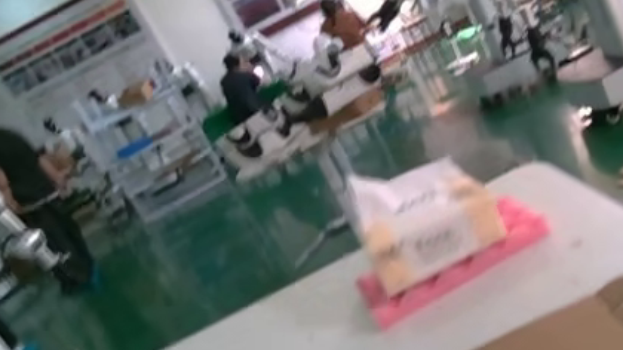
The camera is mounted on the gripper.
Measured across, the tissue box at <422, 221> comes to 15.4 cm.
